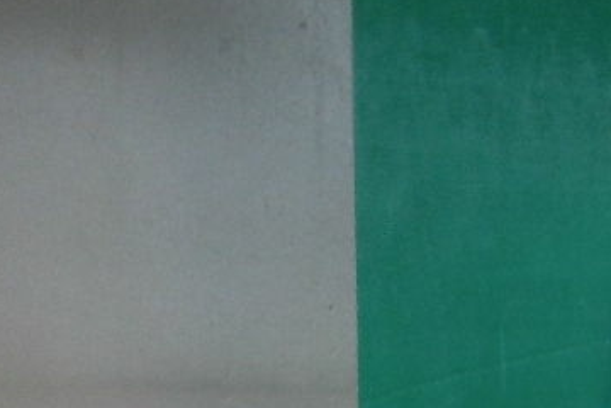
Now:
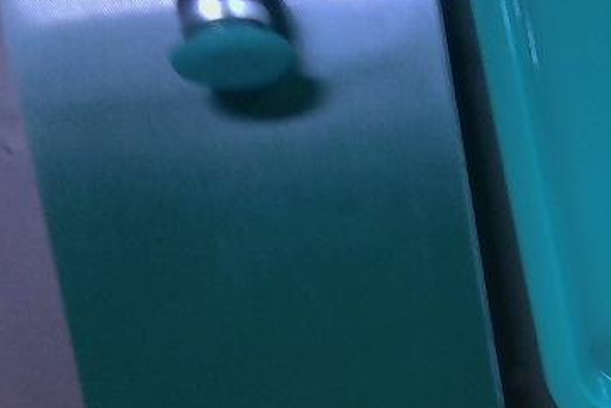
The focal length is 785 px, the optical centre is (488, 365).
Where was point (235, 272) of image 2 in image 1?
out of view
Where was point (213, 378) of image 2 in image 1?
out of view
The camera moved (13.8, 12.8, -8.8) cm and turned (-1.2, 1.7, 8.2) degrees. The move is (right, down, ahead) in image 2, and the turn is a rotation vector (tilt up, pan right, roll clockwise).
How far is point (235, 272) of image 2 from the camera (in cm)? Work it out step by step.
Same point in image 1: out of view, so can't triangulate
Depth ≈ 27.2 cm
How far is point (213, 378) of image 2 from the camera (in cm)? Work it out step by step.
Same point in image 1: out of view, so can't triangulate
Depth ≈ 27.6 cm
